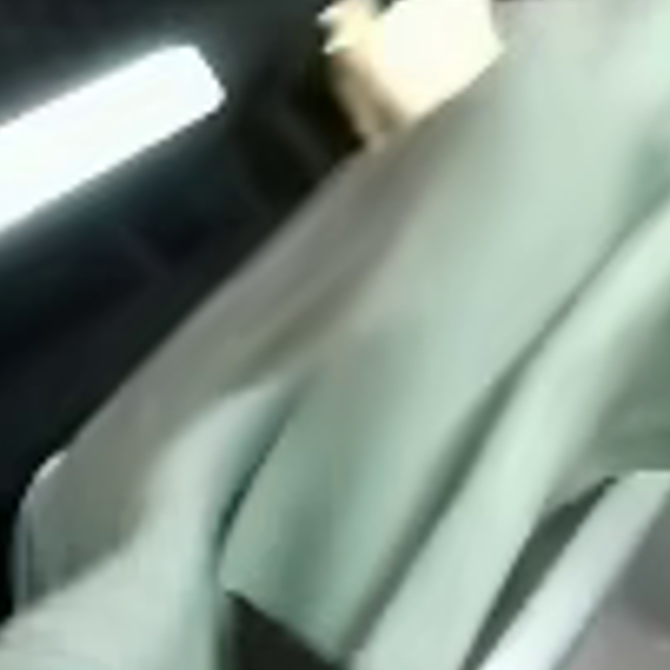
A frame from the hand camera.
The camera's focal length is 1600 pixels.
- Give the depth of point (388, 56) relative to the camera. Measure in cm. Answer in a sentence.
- The range from the camera to point (388, 56) is 95.8cm.
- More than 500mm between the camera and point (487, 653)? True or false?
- True.
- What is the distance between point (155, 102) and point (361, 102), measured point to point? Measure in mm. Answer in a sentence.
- The 3D distance between point (155, 102) and point (361, 102) comes to 168mm.
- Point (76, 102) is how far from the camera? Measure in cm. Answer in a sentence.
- The distance from the camera to point (76, 102) is 78.0cm.
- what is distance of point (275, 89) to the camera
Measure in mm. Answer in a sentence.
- Looking through the camera, point (275, 89) is about 917mm away.
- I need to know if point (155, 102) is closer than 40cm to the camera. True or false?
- False.
